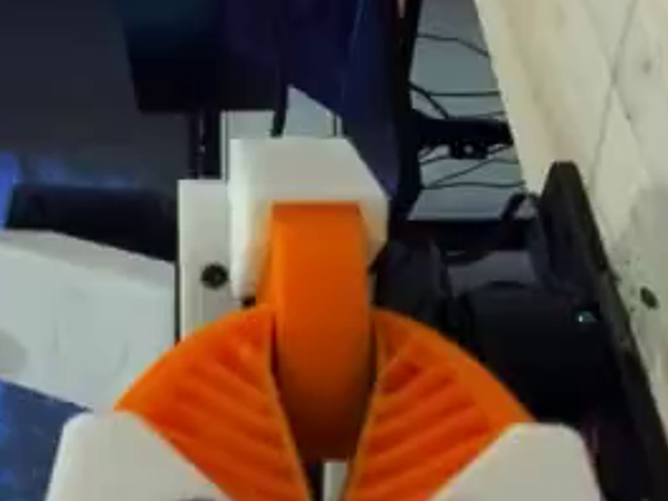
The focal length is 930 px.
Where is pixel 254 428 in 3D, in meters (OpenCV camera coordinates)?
(-0.014, 0.032, 0.165)

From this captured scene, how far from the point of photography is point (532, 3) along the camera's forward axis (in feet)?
1.84

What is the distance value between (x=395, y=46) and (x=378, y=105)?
66mm

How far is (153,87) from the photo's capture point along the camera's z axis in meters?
2.31

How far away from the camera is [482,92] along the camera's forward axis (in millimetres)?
2650

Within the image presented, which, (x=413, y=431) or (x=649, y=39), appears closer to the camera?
(x=413, y=431)

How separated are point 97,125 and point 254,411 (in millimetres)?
2864

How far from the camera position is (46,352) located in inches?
12.77

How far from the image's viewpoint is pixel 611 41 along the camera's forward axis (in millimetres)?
445

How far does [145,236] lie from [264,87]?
2049 millimetres

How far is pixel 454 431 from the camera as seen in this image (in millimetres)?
165

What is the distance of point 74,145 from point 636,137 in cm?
263.0

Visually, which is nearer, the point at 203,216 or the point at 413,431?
the point at 413,431

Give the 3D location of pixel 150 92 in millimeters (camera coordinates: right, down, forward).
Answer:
(-461, -396, 2318)

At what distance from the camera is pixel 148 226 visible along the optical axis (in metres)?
0.37

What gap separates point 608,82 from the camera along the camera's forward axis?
44.9cm

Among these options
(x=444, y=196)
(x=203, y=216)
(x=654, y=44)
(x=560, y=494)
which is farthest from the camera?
(x=444, y=196)

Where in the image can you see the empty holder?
[284, 178]
